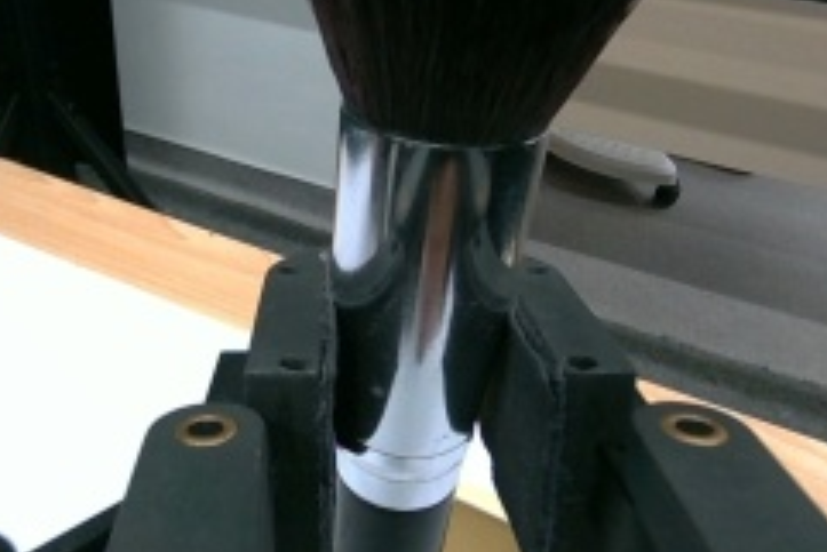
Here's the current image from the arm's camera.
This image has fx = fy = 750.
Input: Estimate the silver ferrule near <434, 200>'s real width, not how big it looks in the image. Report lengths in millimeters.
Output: 20 millimetres
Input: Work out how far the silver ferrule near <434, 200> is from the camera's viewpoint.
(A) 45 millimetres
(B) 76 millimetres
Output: B
